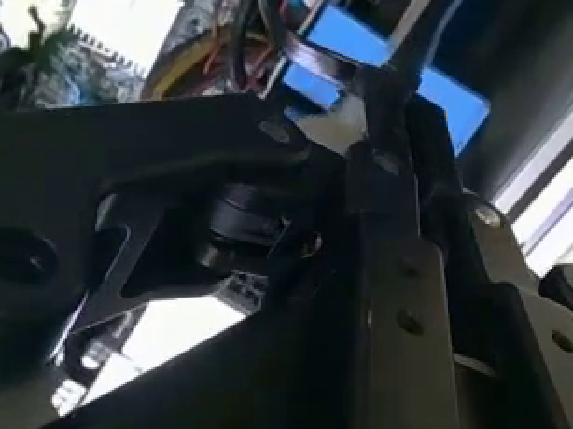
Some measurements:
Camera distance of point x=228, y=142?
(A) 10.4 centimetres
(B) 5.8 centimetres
(A) 10.4 centimetres
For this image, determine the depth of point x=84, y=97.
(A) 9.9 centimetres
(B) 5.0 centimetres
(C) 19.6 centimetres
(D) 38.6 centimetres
(D) 38.6 centimetres
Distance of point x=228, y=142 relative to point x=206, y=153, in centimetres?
0.5 centimetres
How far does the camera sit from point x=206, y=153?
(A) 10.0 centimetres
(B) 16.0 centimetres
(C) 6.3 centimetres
(A) 10.0 centimetres
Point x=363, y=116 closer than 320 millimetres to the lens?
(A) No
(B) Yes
(B) Yes
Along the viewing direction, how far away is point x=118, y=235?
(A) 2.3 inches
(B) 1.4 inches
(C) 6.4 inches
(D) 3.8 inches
(D) 3.8 inches
